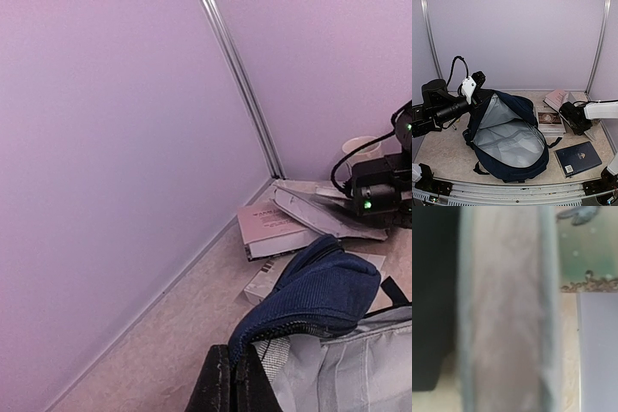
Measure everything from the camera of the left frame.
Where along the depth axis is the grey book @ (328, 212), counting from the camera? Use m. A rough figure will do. 0.54 m
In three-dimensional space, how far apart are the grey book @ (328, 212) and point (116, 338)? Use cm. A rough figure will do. 55 cm
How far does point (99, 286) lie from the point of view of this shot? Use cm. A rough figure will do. 62 cm
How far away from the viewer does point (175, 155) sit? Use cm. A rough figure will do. 73 cm
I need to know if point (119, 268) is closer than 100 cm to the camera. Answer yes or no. Yes
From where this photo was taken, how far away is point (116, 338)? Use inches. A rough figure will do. 26 in
